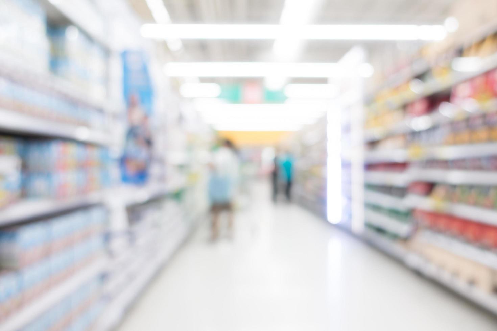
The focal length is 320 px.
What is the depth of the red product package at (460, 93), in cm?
286.9
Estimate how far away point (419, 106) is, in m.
3.592
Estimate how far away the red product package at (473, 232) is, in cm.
272.5
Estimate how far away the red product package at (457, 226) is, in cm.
295.7
